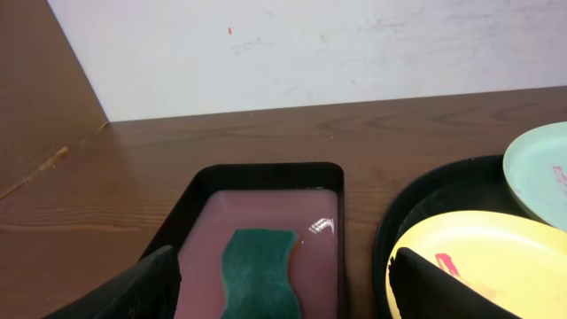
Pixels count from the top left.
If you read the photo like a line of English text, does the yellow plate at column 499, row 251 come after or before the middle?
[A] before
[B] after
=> B
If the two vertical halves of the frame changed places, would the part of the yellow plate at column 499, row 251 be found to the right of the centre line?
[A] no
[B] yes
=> A
